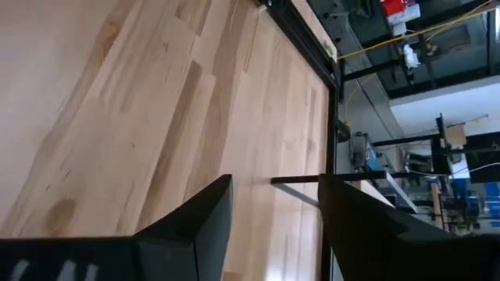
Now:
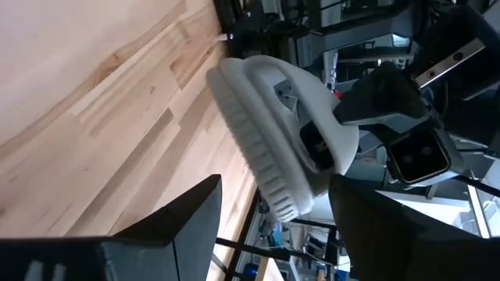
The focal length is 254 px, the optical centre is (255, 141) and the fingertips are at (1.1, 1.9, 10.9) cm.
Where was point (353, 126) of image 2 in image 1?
out of view
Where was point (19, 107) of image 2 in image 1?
[39, 104]
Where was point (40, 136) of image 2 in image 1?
[73, 126]
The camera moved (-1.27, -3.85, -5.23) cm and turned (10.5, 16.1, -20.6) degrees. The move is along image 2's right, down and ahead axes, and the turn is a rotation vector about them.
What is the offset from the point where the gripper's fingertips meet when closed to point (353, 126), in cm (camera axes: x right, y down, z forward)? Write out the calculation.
Same point in image 1: out of view, so can't triangulate
Estimated depth ≈ 19.4 cm
Right of the camera = (x - centre x) × depth / focal length = (353 - 255) × 19.4 / 254 = 7.5 cm
Down from the camera = (y - centre y) × depth / focal length = (126 - 141) × 19.4 / 254 = -1.1 cm
From the fingertips = (right, down, depth) - fingertips = (7.5, -1.1, 19.4) - (1.1, 1.9, 10.9) = (6.4, -3.0, 8.5) cm
If I closed now, would that point be between the fingertips? no
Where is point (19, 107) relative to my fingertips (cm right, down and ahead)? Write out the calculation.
Same point in image 1: (39, 104)
Lens distortion: small
Without the rotation = (39, 104) rotated by (-10.5, -16.1, 20.6) degrees = (-79, 35)
Parallax in x = -79 - 19 = -98 px
Pixels from centre = -79 - 255 = -334 px
Depth = (focal length × move right - pixels from centre × move ahead) / parallax = (254 × (-1.27) - (-334) × (-5.23)) / (-98) = (-322.58 - 1746.82) / (-98) = -2069.4 / (-98) = 21.1 cm
Right of the camera ≈ -19.9 cm
Down from the camera ≈ -2.9 cm
From the fingertips = (right, down, depth) - fingertips = (-19.9, -2.9, 21.1) - (1.1, 1.9, 10.9) = (-21.0, -4.8, 10.2) cm
If I closed now, would that point be between the fingertips? no
